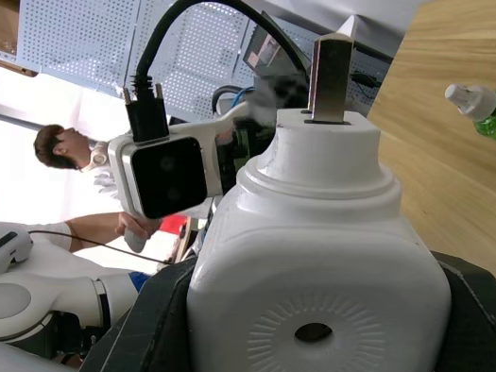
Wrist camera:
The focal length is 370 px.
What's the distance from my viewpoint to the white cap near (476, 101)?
about 33.5 cm
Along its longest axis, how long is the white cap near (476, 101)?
about 4.6 cm
